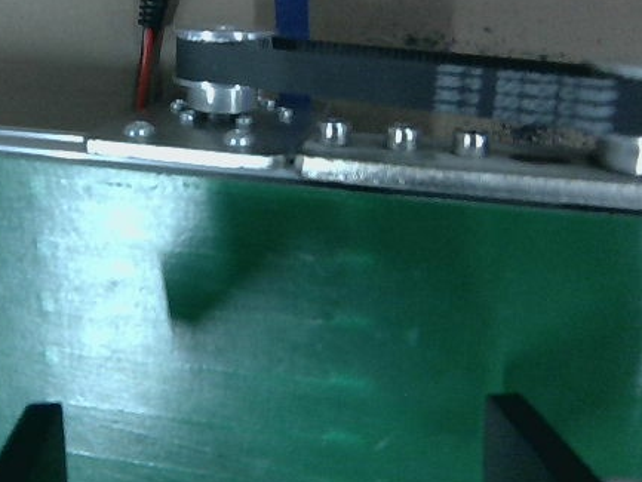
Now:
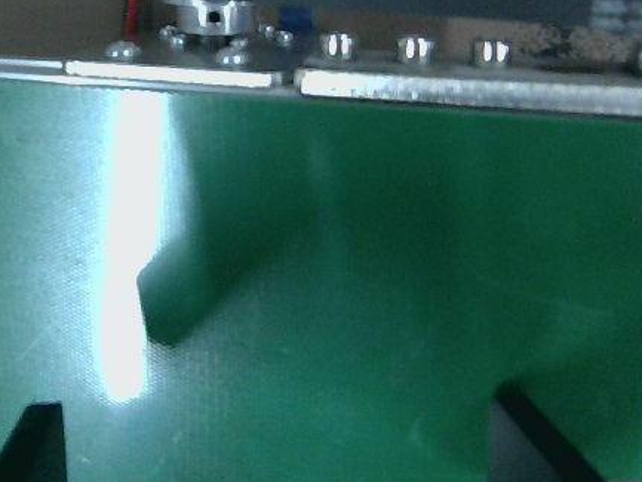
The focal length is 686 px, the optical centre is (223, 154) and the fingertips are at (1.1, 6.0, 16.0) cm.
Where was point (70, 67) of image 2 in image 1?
[92, 145]
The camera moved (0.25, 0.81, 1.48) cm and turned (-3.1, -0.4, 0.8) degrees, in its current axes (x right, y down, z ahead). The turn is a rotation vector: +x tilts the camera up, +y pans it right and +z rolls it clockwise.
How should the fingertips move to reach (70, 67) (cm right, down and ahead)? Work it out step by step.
Match in image 1: (92, 145)
Lens distortion: small
With the camera's turn undone = (92, 145) rotated by (3.1, 0.4, -0.8) degrees = (96, 110)
Shift in y = 110 - 67 = 43 px
Pixels from centre = 110 - 154 = -44 px
Depth = (focal length * move down - pixels from centre * move ahead) / shift = (686 * 0.81 - (-44) * 1.48) / 43 = (555.66 - (-65.12)) / 43 = 620.78 / 43 = 14.4 cm
Right of the camera = (x - centre x) * depth / focal length = (70 - 223) * 14.4 / 686 = -3.2 cm
Down from the camera = (y - centre y) * depth / focal length = (67 - 154) * 14.4 / 686 = -1.8 cm
From the fingertips = (right, down, depth) - fingertips = (-3.2, -1.8, 14.4) - (1.1, 6.0, 16.0) = (-4.3, -7.8, -1.6) cm
Between the fingers? no
